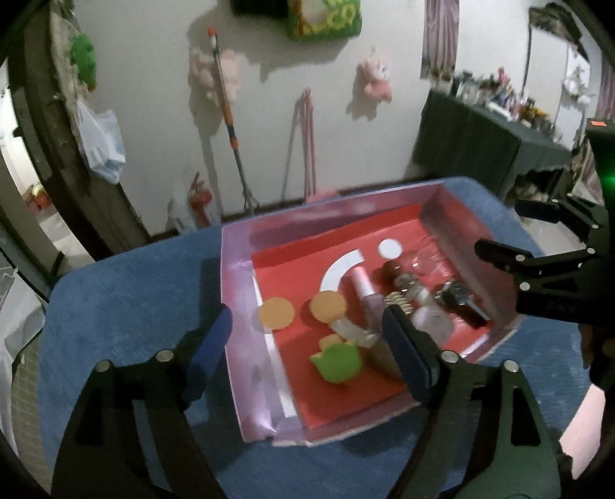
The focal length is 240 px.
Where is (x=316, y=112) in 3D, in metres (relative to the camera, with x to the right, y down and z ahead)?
(0.052, -0.669, 1.064)

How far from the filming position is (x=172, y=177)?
1085mm

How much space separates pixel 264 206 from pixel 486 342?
133.7cm

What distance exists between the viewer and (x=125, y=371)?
0.194ft

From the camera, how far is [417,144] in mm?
1356

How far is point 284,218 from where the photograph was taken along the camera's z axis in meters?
0.277

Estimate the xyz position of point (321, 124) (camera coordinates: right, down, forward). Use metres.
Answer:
(0.082, -0.626, 1.121)

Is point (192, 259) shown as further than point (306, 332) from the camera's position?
Yes

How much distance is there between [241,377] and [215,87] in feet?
3.298

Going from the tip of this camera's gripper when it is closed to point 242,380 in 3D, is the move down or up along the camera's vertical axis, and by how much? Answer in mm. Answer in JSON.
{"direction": "down", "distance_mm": 72}

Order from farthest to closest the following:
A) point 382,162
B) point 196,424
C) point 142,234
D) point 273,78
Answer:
point 382,162, point 142,234, point 273,78, point 196,424

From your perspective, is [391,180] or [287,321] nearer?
[287,321]

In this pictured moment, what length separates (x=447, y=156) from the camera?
3.763 feet

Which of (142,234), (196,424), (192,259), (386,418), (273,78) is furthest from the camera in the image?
(142,234)

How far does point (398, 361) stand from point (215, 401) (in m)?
0.202

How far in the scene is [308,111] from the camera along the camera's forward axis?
39.78 inches

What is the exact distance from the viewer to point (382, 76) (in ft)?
2.907

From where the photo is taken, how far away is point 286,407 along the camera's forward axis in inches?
7.52

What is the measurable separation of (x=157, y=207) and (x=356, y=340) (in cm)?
135.3

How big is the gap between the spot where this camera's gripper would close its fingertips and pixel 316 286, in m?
0.153

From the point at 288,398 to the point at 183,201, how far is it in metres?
1.232

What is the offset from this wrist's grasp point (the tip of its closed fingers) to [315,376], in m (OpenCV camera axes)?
(0.009, 0.096, 0.080)

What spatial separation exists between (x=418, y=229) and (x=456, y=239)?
0.206 feet

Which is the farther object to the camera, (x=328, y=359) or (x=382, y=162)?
(x=382, y=162)

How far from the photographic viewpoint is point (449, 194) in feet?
0.971

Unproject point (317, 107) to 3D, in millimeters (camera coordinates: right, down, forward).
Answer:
(58, -686, 1045)

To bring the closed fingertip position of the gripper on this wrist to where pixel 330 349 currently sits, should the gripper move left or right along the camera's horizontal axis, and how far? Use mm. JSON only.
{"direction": "right", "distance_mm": 22}
